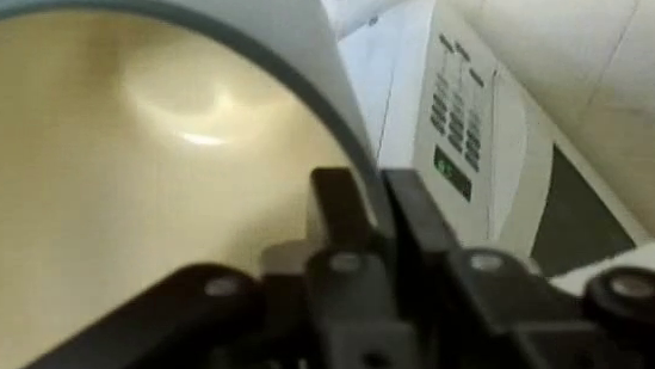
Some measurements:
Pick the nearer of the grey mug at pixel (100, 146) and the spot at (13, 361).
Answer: The nearer one is the spot at (13, 361).
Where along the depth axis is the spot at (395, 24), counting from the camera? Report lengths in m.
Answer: Approximately 0.687 meters.
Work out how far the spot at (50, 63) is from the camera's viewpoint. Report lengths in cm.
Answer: Its depth is about 20.0 centimeters.
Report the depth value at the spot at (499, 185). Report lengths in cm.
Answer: Its depth is about 61.1 centimeters.
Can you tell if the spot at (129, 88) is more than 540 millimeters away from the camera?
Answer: no
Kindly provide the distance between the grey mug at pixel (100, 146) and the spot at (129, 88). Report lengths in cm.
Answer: I get 1.7 centimeters.
